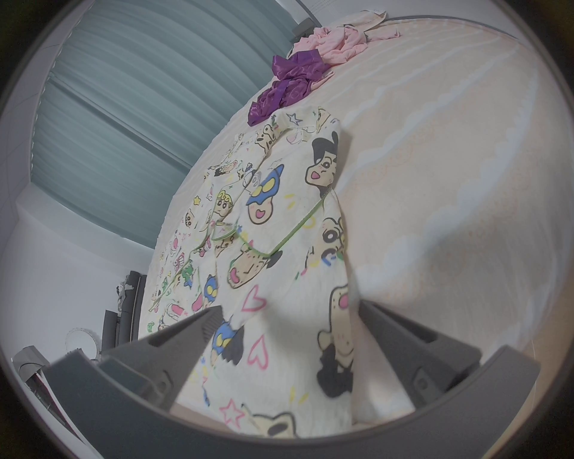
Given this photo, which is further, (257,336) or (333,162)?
(333,162)

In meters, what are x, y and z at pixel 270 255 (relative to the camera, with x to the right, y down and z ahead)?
(-0.013, 0.021, 0.127)

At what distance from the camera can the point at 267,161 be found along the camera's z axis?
22.0cm

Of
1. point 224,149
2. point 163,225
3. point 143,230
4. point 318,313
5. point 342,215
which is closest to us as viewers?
point 318,313

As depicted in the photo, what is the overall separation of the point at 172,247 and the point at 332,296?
1.656 ft

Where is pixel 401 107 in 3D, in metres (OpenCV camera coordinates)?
(0.118, -0.127, 0.109)

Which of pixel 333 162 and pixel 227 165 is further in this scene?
pixel 227 165

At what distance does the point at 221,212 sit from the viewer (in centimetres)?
23.5

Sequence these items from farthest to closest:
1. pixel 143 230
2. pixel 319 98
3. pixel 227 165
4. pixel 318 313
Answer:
pixel 143 230 > pixel 227 165 > pixel 319 98 > pixel 318 313

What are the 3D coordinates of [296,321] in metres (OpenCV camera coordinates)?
(0.006, 0.051, 0.079)

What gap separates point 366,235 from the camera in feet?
0.303

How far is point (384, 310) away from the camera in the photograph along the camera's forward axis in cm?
6.4

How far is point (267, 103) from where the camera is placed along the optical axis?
30.8 centimetres

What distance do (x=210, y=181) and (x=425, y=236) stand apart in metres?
0.385

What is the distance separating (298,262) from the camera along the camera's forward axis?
0.111 metres

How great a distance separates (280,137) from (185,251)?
0.298 m

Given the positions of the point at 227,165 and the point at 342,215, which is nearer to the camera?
the point at 342,215

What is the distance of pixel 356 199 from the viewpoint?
10.8 centimetres

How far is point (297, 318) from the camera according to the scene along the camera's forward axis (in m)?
0.079

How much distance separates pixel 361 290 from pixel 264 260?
0.252 ft

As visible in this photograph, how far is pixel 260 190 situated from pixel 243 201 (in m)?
0.083

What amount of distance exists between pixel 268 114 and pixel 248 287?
400 millimetres

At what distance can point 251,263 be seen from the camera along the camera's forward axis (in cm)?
12.8
